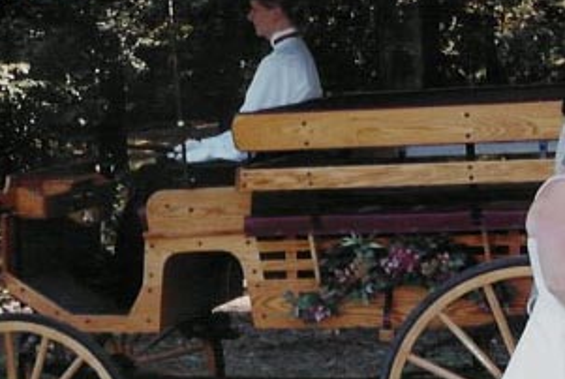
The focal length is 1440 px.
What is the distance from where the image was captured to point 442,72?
43.2 feet

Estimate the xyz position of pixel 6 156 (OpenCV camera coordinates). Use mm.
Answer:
(-2776, -328, 14613)

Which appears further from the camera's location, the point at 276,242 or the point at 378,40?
the point at 378,40

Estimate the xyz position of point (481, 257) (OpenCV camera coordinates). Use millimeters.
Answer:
(769, 265, 5558)

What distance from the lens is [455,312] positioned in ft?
17.7

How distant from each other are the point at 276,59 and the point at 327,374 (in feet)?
10.7

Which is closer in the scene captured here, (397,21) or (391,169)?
(391,169)

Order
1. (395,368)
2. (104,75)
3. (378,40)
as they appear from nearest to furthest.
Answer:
(395,368)
(378,40)
(104,75)

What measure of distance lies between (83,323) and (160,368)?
8.37ft

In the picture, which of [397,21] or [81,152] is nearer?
[397,21]

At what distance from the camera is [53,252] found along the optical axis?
626cm

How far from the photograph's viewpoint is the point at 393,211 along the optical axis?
18.5 ft

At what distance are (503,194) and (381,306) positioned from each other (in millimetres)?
671

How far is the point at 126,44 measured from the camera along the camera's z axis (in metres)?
14.3

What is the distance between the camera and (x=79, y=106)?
559 inches

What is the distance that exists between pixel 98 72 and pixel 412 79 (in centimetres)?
360

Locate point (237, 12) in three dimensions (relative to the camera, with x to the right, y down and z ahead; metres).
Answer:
(-0.39, -1.53, 12.62)

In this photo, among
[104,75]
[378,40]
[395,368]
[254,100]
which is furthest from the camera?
[104,75]

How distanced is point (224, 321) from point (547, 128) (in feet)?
6.96

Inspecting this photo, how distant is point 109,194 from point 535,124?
2247 millimetres

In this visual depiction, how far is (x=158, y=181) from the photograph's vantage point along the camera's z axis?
22.2 feet

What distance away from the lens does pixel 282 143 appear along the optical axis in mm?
5594

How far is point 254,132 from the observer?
18.4 ft
